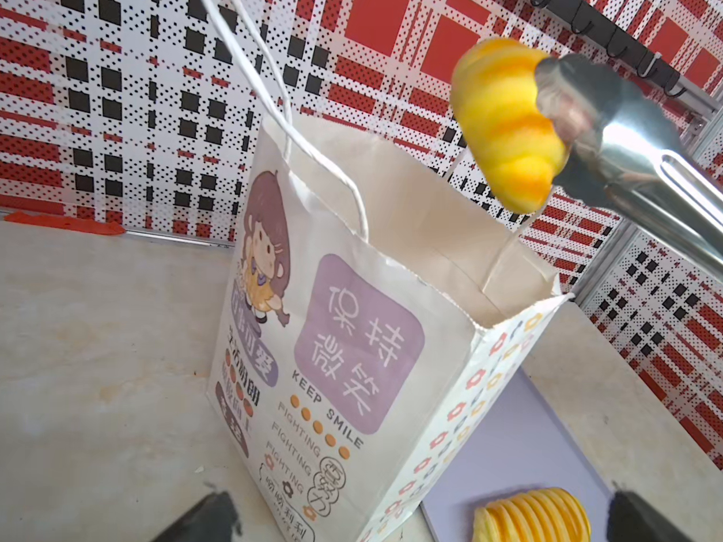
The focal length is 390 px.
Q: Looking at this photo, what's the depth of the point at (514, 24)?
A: 0.553 meters
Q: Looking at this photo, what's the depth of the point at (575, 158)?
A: 0.181 meters
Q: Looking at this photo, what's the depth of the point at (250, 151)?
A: 0.601 meters
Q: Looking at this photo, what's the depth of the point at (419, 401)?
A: 0.199 meters
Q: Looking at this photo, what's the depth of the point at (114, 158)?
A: 0.569 meters
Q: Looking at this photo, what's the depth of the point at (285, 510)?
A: 0.308 meters
